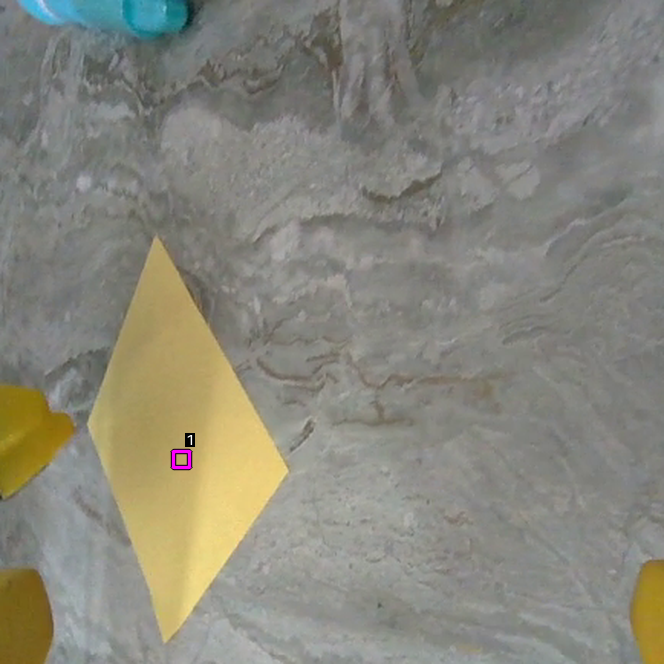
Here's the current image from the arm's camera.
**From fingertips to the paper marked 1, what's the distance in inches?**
approximately 11.6 inches

